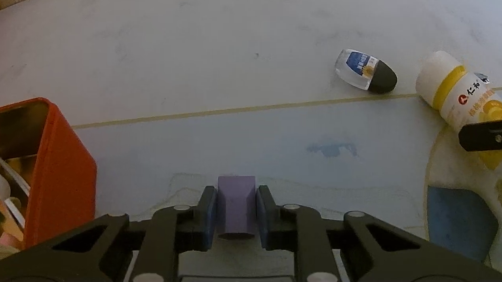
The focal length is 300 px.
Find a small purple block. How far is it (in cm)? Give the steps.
Location: (235, 192)
Edge pixels: (236, 176), (236, 237)
Span in pixels = 237 - 176 = 61 px
Actual span ≈ 2.9 cm
Distance from the camera = focal length * actual span / span in pixels = 300 * 2.9 / 61 = 14.3 cm
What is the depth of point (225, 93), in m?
0.228
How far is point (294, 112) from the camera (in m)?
0.214
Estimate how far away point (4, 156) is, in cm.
18.1
